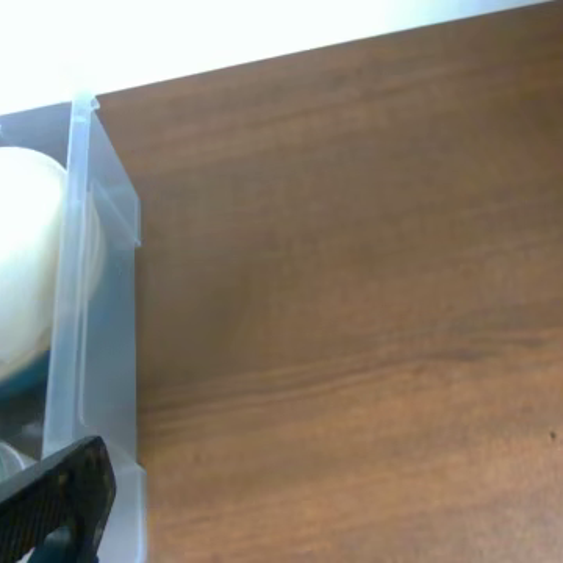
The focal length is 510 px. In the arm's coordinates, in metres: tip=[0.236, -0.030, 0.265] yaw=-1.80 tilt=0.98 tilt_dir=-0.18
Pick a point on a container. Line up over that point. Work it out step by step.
Container: pixel (72, 404)
Going straight down, the gripper lands at: (388, 553)
Gap right in the picture ≈ -0.167 m
Gap up in the picture ≈ 0.065 m
Picture right, in the arm's axes = (cos(yaw), sin(yaw)) = (cos(-1.80), sin(-1.80)) = (-0.227, -0.974)
Picture up, in the arm's axes = (-sin(yaw), cos(yaw)) = (0.974, -0.227)
Move = gap right × picture right + gap up × picture up = -0.167 × (-0.227, -0.974) + 0.065 × (0.974, -0.227) = (0.101, 0.148) m
New position = tip + move = (0.236, -0.030) + (0.101, 0.148) = (0.337, 0.118) m
Distance to move = √(0.101² + 0.148²) = 0.179 m
Lined up already (within 0.02 m)? 0.179 ≥ 0.02, so no
